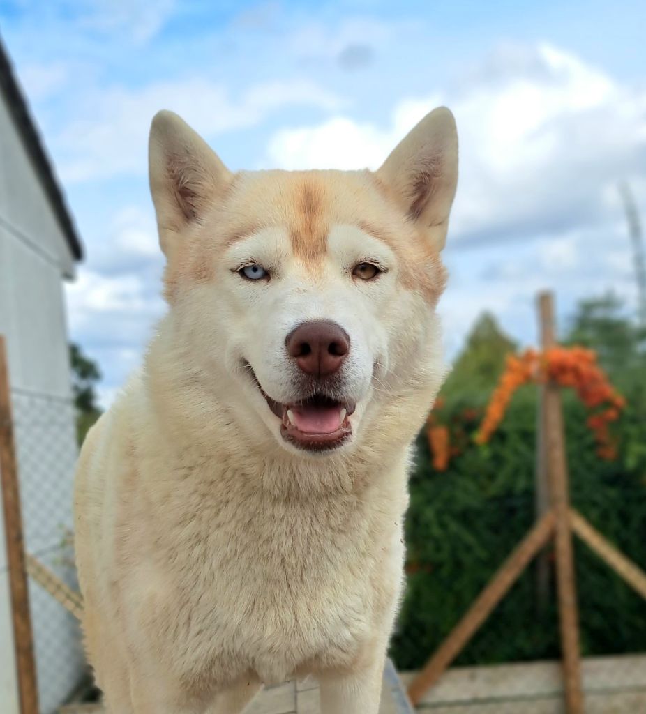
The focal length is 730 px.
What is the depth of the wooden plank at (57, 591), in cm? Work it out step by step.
Opposite edges: (25, 561), (82, 612)
Actual size ≈ 35.9 cm
Size in pixels = sqrt((82 - 25)^2 + (612 - 561)^2) = 76 px
Distance from the camera = focal length * actual size / size in pixels = 730 * 35.9 / 76 = 344.8 cm
